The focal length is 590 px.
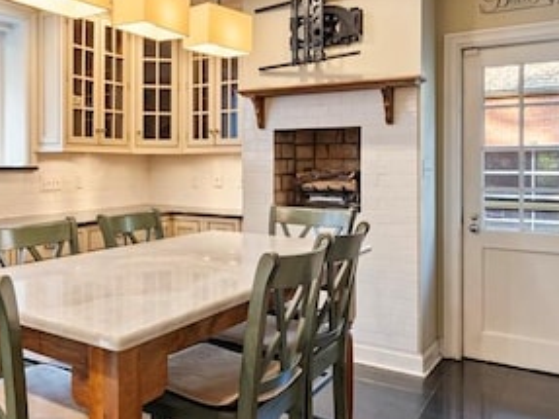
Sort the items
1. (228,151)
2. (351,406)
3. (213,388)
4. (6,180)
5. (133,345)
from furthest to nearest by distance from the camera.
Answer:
(228,151), (6,180), (351,406), (213,388), (133,345)

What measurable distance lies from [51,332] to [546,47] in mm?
3458

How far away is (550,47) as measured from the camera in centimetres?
382

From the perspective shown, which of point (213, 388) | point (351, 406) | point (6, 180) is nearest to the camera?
point (213, 388)

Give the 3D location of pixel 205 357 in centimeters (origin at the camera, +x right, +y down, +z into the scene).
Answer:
(-27, 52, 208)

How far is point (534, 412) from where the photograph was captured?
3367 millimetres

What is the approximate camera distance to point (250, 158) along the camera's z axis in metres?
4.19

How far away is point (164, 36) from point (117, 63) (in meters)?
2.17

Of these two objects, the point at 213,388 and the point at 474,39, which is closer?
the point at 213,388

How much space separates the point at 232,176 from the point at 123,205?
95cm

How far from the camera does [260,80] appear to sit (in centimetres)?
407

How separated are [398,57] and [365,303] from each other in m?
1.53

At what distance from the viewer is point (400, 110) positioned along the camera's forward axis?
3.75m

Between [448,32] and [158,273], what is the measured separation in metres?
2.80

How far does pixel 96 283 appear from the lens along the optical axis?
1832 mm

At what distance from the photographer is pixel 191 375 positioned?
75.1 inches

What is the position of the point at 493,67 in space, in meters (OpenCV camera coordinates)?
(1.28, -0.90, 3.95)

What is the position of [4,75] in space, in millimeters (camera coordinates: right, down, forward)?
(-1966, -963, 3853)

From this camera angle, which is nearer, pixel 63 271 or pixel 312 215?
pixel 63 271

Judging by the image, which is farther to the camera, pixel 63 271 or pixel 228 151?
pixel 228 151

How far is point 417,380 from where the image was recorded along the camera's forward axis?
12.2 feet

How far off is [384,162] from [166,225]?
1838 millimetres

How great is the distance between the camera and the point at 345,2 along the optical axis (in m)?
3.82
